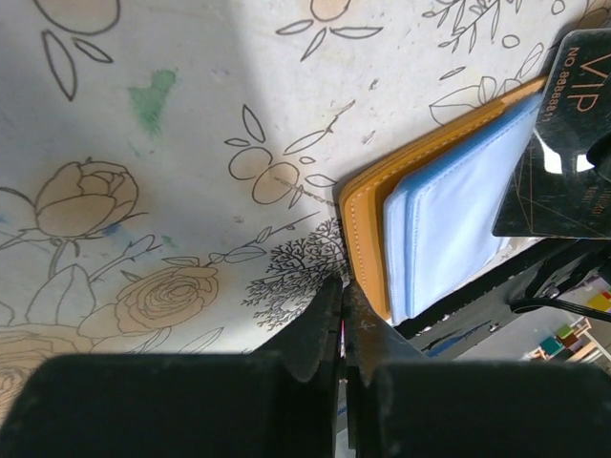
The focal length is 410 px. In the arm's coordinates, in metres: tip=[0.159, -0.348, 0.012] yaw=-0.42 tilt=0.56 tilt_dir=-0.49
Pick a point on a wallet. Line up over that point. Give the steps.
Wallet: at (366, 193)
Going straight down, the gripper lands at: (338, 281)
Offset right in the picture ≈ 0.007 m
Offset up in the picture ≈ 0.047 m
Picture right, in the arm's axes = (cos(yaw), sin(yaw)) = (cos(-0.42), sin(-0.42)) = (0.913, -0.408)
Picture up, in the arm's axes = (-sin(yaw), cos(yaw)) = (0.408, 0.913)
Move = offset right * picture right + offset up * picture up = 0.007 * (0.913, -0.408) + 0.047 * (0.408, 0.913) = (0.026, 0.040) m
Target = tip + move = (0.159, -0.348) + (0.026, 0.040) = (0.185, -0.308) m
Distance to move = sqrt(0.026^2 + 0.040^2) = 0.048 m
Lined up to begin with (within 0.02 m)? 0.048 >= 0.02, so no
